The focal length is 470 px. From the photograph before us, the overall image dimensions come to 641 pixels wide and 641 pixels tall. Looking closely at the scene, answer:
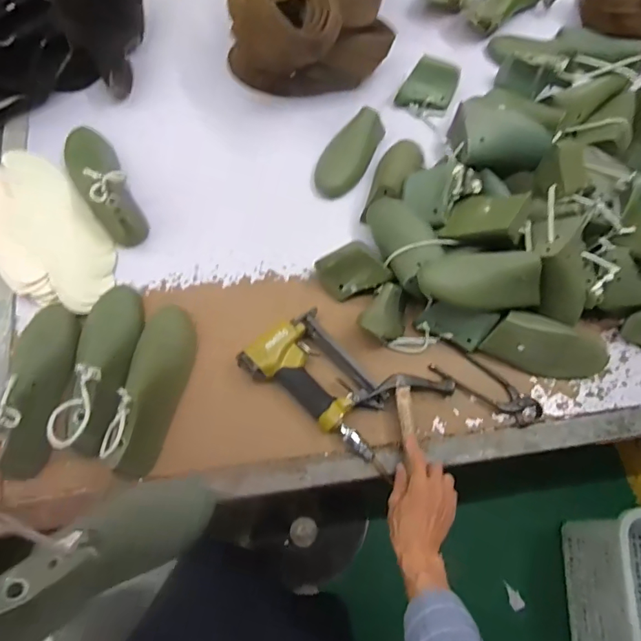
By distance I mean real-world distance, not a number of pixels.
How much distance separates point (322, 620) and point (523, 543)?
573 millimetres

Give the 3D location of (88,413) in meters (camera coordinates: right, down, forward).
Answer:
(-0.293, 0.117, 0.595)

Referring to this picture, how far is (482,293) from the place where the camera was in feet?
2.172

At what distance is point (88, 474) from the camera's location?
0.654 m

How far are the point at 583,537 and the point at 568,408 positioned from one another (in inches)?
29.67

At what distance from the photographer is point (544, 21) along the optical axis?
95.7cm

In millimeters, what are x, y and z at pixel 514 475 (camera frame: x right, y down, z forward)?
(531, 426, 1293)

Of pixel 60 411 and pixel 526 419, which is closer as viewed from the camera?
pixel 60 411

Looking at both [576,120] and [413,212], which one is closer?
[413,212]

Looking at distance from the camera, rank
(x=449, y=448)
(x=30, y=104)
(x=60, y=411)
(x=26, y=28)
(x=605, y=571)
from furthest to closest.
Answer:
1. (x=605, y=571)
2. (x=30, y=104)
3. (x=26, y=28)
4. (x=449, y=448)
5. (x=60, y=411)

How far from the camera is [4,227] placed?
2.442 feet

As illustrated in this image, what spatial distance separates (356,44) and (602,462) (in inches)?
48.17

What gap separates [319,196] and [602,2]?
67.2 cm

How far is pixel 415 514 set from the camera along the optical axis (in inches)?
22.87

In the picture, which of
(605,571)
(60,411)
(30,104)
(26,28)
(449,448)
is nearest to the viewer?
(60,411)

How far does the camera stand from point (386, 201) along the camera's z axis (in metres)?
0.761

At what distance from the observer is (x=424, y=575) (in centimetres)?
52.3

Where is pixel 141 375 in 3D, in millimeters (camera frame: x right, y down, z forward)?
(-245, 75, 645)

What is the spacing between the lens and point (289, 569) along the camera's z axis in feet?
3.892

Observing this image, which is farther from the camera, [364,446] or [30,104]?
[30,104]

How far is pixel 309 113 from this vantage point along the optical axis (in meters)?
0.889

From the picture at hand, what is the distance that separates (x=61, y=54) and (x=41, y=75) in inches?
2.01

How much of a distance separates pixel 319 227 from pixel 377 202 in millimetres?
103
